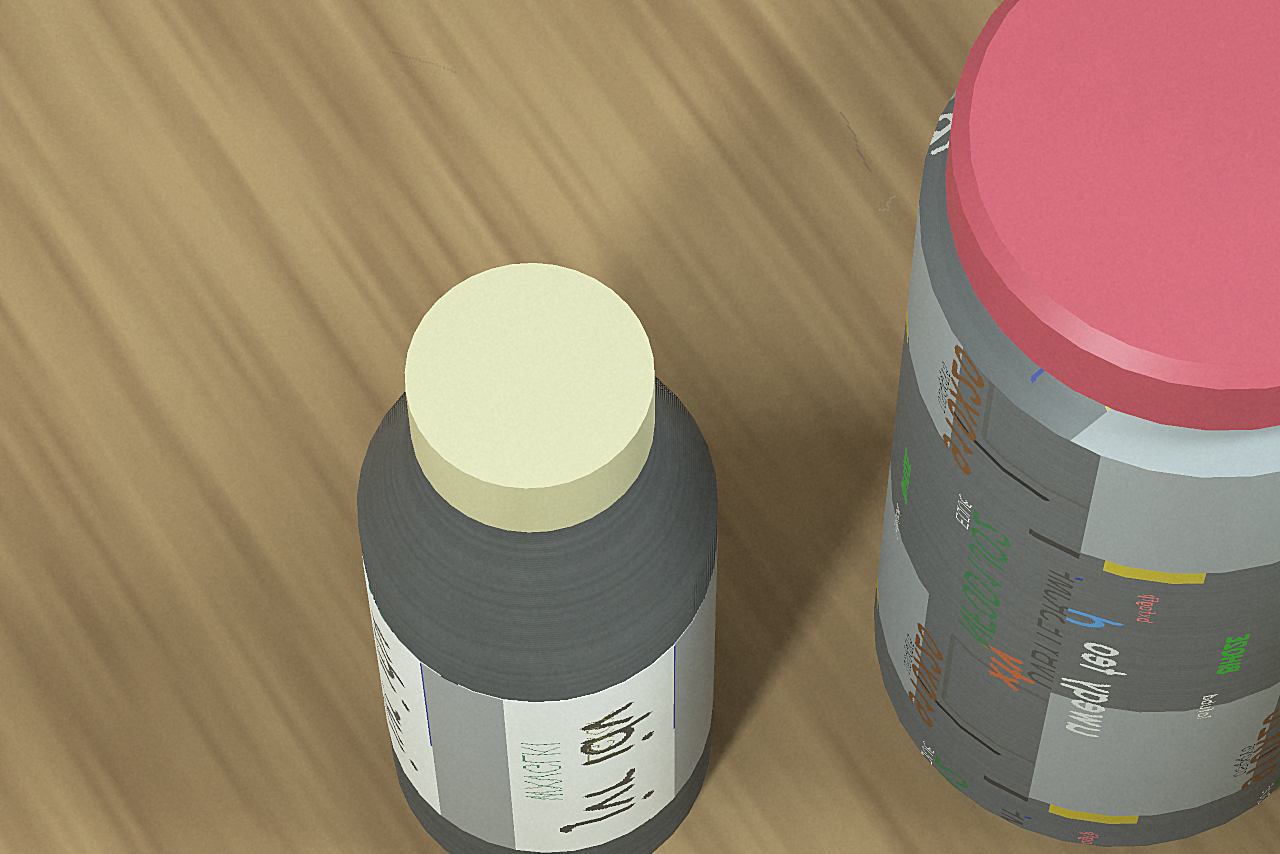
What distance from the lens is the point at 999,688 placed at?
23.58 inches

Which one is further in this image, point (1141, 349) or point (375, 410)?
point (375, 410)

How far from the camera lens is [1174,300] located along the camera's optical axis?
0.509 metres

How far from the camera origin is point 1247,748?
2.002 ft

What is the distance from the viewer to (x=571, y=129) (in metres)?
0.692

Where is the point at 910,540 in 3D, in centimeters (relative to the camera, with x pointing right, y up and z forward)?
(3.6, -1.5, 59.4)

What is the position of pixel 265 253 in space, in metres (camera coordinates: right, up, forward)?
(-0.057, 0.026, 0.683)

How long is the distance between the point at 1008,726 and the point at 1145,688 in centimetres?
3.1

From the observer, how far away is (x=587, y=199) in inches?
27.05

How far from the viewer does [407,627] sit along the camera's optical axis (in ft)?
1.874

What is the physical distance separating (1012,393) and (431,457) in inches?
2.77

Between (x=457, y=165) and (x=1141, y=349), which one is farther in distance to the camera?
(x=457, y=165)

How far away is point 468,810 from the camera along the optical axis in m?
0.619

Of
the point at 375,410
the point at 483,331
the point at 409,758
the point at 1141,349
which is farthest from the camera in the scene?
the point at 375,410

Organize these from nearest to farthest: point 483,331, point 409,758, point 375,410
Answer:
point 483,331 < point 409,758 < point 375,410

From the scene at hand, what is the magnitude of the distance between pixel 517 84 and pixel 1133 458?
198 millimetres

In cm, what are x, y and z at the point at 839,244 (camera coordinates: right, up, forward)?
(3.0, 2.8, 68.4)

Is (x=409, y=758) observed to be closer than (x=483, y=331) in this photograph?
No

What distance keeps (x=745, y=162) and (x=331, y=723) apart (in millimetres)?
110

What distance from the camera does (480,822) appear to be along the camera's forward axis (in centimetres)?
62.1

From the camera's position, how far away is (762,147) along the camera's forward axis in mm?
691

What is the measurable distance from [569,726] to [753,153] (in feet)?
0.447

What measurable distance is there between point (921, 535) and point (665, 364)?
0.320 feet
